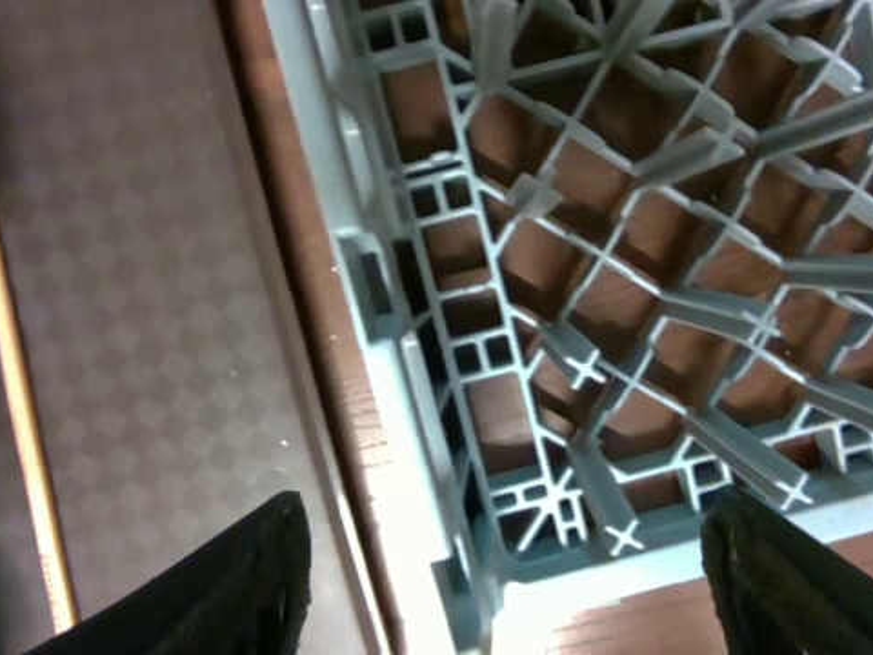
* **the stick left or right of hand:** Left
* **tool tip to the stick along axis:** 5.7 inches
